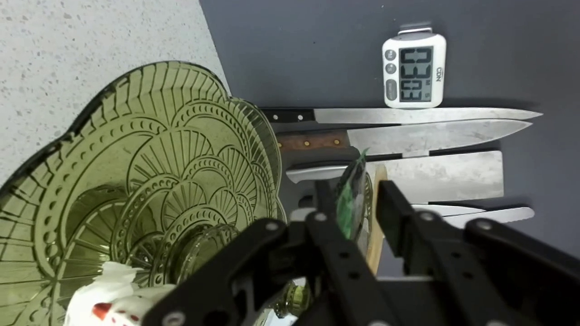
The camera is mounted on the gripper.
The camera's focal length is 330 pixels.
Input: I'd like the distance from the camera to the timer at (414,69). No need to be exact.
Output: 355 mm
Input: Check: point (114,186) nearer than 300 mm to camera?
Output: Yes
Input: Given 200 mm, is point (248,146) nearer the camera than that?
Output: No
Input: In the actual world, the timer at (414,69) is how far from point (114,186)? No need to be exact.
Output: 306 mm
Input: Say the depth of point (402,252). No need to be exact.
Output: 138 mm
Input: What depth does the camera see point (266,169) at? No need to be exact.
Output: 363 mm
